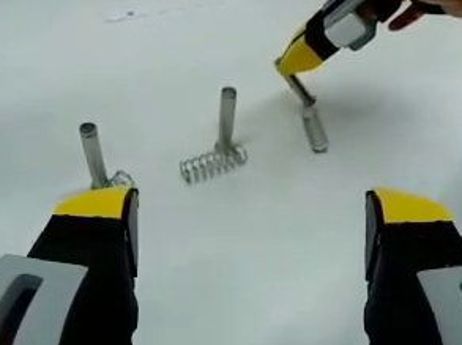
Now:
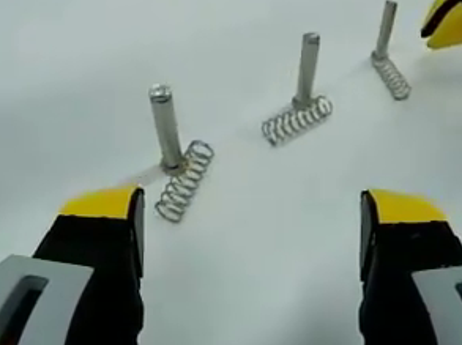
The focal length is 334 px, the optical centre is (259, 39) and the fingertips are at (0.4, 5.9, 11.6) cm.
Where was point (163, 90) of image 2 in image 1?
[89, 127]
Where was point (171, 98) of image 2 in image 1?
[96, 134]
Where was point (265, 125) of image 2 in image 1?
[183, 164]
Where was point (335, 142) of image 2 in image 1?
[250, 186]
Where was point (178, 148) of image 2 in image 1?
[105, 176]
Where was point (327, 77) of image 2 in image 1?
[249, 127]
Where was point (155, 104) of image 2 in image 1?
[83, 137]
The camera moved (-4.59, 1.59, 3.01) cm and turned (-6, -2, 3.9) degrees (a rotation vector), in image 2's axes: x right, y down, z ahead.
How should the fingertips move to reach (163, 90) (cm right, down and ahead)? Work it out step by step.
In image 1: (89, 127)
Lens distortion: too large to triangulate
Depth ≈ 16.1 cm
Right of the camera ≈ -4.8 cm
Down from the camera ≈ 2.6 cm
From the fingertips = (right, down, depth) − fingertips = (-4.8, 2.6, 16.1) − (0.4, 5.9, 11.6) = (-5.2, -3.3, 4.5) cm
Would closing now pinch that exact spot? no
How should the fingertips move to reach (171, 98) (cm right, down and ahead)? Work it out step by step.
In image 1: (96, 134)
Lens distortion: too large to triangulate
Depth ≈ 16.2 cm
Right of the camera ≈ -4.4 cm
Down from the camera ≈ 3.0 cm
From the fingertips = (right, down, depth) − fingertips = (-4.4, 3.0, 16.2) − (0.4, 5.9, 11.6) = (-4.8, -2.9, 4.6) cm
Would closing now pinch that exact spot? no
